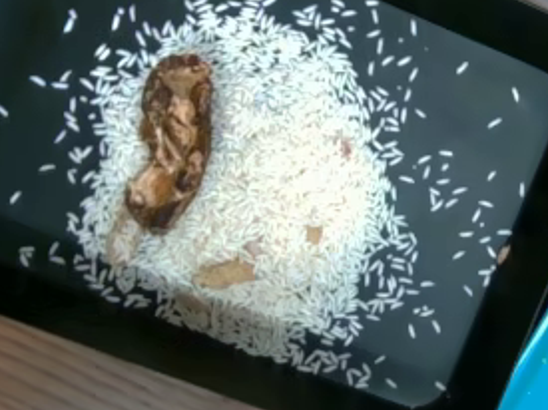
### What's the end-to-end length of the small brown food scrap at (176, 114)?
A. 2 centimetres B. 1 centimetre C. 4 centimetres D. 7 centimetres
D.

